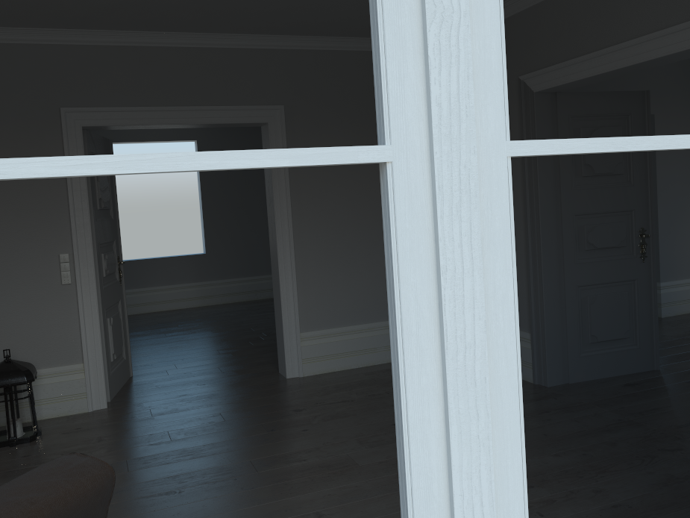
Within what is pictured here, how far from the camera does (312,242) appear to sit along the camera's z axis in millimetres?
5437

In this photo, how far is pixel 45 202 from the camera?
4.69 metres

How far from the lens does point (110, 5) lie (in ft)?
13.6

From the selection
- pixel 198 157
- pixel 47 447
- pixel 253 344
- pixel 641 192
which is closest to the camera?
pixel 198 157

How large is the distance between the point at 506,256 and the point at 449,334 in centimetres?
11

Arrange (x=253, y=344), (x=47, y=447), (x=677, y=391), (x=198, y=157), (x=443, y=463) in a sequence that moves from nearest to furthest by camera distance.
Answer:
(x=198, y=157) < (x=443, y=463) < (x=47, y=447) < (x=677, y=391) < (x=253, y=344)

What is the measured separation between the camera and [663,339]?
5876mm

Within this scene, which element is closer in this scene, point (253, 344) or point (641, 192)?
point (641, 192)

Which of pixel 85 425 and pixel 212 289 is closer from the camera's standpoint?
pixel 85 425

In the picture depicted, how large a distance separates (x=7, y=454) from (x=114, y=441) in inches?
24.8

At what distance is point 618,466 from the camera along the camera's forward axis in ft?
10.9

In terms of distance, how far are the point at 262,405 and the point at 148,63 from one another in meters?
2.65

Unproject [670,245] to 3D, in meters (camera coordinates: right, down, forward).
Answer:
(3.37, -0.14, 6.86)

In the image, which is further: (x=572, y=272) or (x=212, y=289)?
(x=212, y=289)

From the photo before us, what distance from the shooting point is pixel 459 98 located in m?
0.71

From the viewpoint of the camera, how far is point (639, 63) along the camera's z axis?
370 centimetres

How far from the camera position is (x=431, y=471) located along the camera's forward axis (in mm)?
731

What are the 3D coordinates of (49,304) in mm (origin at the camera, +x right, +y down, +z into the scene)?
(-2117, 328, 4741)

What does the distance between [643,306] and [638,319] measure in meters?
0.10

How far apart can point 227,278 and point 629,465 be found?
733 centimetres

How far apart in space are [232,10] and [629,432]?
362cm

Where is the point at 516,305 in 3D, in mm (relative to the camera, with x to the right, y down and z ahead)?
(197, 53, 761)

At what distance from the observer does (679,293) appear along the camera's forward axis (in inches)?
271
